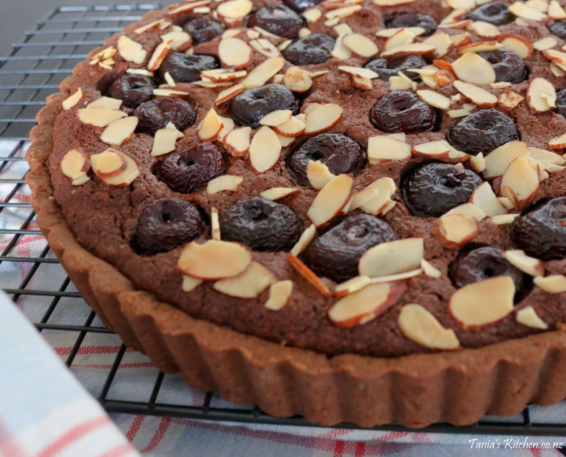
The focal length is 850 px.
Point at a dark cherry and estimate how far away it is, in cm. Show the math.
Location: (346, 245)
Opposite edges: (310, 267), (385, 222)
Size in the image = √((385 − 310)² + (267 − 222)²) = 87 px
Physical size ≈ 2.1 cm
Distance = focal length × physical size ÷ size in the image = 850 × 2.1 ÷ 87 = 20.5 cm
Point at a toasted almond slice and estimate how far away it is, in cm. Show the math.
Location: (365, 304)
Opposite edges: (330, 320), (405, 286)
Size in the image = √((405 − 330)² + (320 − 286)²) = 82 px
Physical size ≈ 1.9 cm
Distance = focal length × physical size ÷ size in the image = 850 × 1.9 ÷ 82 = 19.7 cm
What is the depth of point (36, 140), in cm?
25.8
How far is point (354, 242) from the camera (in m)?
0.205
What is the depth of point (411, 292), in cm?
20.1
